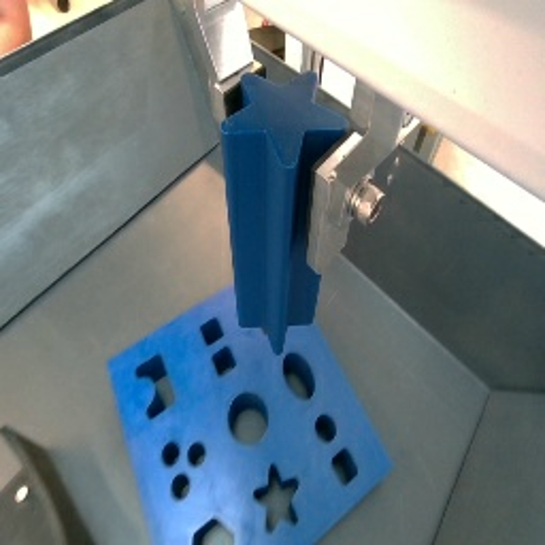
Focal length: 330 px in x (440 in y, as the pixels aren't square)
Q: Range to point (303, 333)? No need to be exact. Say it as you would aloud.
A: three hundred ninety-five millimetres
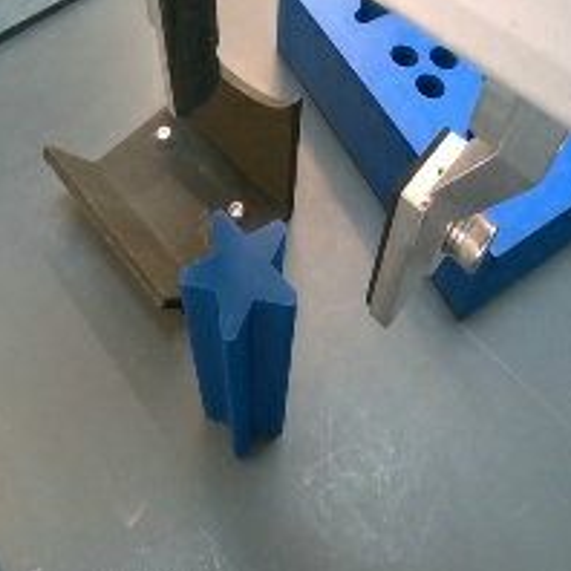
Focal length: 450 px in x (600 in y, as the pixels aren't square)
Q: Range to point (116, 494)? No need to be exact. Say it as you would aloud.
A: two hundred twenty-three millimetres
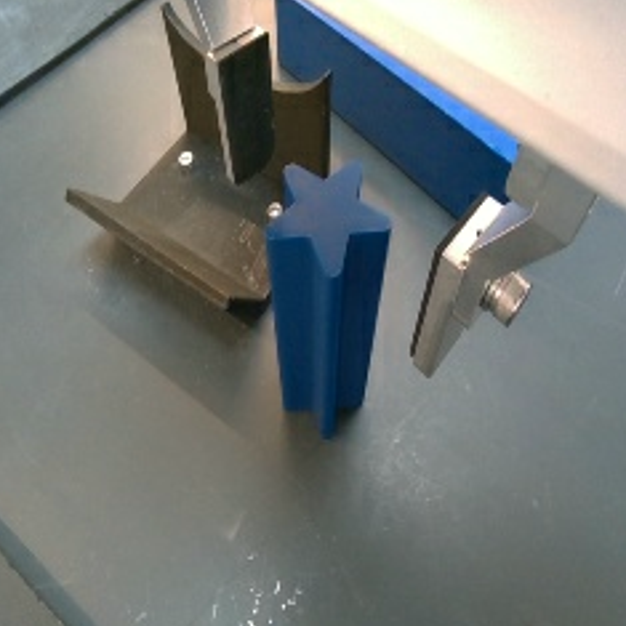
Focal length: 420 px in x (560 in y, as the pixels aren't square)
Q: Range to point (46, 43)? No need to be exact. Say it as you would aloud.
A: three hundred fifty-seven millimetres
